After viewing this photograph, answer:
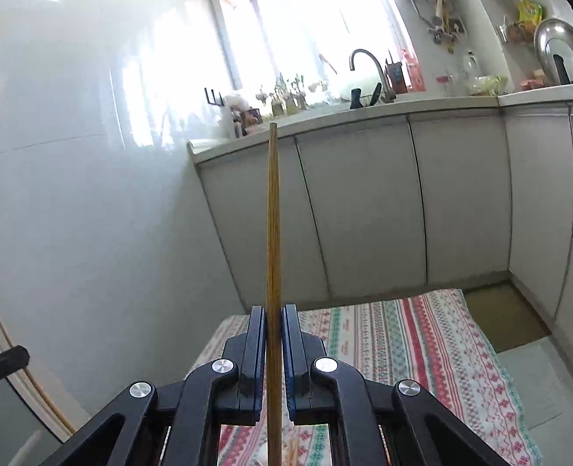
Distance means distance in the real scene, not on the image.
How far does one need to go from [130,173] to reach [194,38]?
951mm

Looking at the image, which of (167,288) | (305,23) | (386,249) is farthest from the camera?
(305,23)

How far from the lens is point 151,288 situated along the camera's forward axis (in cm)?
69.0

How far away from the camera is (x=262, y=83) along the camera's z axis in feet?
4.88

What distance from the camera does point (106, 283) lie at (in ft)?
1.77

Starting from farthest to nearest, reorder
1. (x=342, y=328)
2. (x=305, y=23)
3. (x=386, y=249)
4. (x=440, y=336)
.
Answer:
(x=305, y=23), (x=386, y=249), (x=342, y=328), (x=440, y=336)

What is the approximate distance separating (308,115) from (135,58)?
3.164 feet

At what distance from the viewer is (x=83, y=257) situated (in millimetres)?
489

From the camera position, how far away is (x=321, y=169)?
0.92m

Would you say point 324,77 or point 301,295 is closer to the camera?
point 301,295

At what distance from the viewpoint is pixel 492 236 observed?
33.22 inches

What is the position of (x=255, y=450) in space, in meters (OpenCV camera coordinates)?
(-0.043, 0.321, 0.302)

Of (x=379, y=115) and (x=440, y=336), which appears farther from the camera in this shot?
(x=379, y=115)

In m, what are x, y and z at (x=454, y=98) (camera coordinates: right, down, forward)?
(0.586, -0.470, 0.718)

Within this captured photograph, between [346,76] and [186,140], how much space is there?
767 mm

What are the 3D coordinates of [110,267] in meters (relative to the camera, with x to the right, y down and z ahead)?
(-0.437, 0.081, 0.563)

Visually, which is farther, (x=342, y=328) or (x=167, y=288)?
(x=167, y=288)

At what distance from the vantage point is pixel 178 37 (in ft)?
3.10

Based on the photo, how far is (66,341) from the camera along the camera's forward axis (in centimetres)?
39.2

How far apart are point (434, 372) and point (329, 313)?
296 mm

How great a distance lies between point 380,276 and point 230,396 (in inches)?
40.13

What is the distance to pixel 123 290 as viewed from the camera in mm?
591

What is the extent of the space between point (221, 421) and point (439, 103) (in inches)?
39.54
